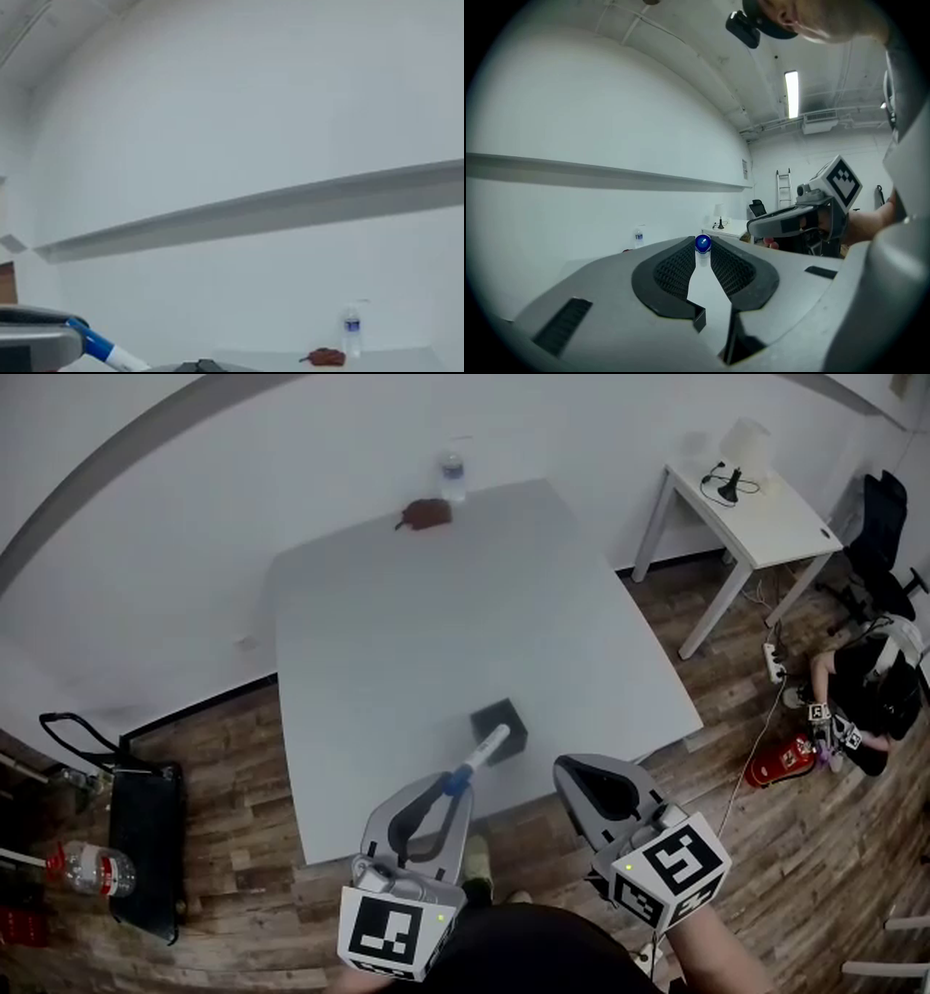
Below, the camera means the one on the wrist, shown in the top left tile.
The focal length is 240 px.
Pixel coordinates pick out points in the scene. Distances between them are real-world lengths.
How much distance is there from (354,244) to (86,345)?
982 mm

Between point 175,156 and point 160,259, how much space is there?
1.745ft

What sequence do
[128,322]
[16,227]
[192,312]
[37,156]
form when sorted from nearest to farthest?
[192,312] < [128,322] < [16,227] < [37,156]

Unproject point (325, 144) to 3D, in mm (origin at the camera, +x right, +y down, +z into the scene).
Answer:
(330, -151, 876)

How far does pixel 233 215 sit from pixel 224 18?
0.96 metres

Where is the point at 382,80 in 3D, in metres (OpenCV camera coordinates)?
(0.548, -0.401, 0.849)

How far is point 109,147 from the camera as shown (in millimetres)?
1267

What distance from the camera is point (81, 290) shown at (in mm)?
1353

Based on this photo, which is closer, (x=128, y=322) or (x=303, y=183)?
(x=303, y=183)

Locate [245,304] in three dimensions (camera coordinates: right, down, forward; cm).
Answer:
(7.0, 51.6, 99.2)

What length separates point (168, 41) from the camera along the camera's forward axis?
1.25m

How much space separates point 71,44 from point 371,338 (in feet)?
8.65

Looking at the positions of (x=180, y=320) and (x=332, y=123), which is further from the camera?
(x=180, y=320)

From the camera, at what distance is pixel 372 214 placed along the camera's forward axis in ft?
2.96

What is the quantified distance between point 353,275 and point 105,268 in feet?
4.37

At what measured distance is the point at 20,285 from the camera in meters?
1.44

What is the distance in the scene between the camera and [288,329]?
0.91 metres

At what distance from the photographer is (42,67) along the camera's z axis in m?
1.72

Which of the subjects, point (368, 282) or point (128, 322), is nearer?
point (368, 282)

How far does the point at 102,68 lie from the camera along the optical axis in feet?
4.70

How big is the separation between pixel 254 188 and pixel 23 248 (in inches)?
73.60

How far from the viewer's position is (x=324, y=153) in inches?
34.39

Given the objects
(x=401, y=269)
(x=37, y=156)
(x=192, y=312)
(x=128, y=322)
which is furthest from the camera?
(x=37, y=156)
